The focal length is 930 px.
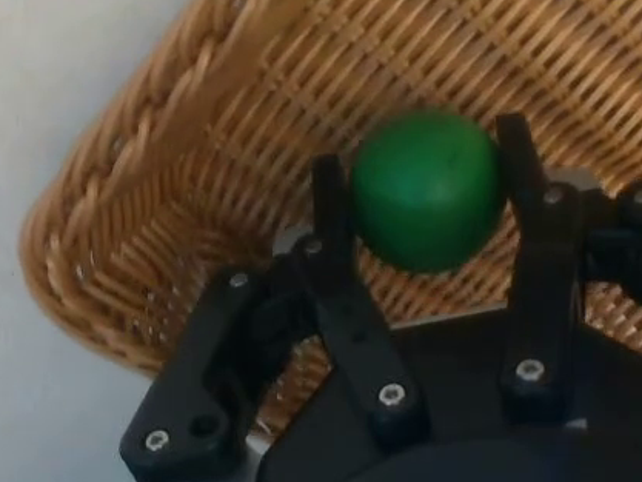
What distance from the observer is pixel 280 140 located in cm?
29.8

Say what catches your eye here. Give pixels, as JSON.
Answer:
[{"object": "wicker basket", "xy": [148, 182]}]

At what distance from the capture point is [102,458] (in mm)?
404

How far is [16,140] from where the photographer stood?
0.307 meters

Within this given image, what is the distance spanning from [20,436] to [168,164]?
173 millimetres

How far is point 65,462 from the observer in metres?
0.406

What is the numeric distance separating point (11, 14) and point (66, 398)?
0.165 m

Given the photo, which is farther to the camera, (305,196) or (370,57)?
(305,196)

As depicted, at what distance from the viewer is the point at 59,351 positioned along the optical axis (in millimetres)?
364

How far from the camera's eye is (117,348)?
10.81 inches

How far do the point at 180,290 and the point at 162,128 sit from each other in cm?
7.2

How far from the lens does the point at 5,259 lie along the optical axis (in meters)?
0.336

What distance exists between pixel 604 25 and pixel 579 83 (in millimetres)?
19

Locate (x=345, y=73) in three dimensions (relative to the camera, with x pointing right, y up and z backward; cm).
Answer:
(0.7, 5.0, -28.5)

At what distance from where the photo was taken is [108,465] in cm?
40.7

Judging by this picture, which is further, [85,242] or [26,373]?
[26,373]

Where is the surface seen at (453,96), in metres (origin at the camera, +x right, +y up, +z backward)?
(0.040, 0.044, -0.291)

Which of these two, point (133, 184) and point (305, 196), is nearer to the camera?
point (133, 184)
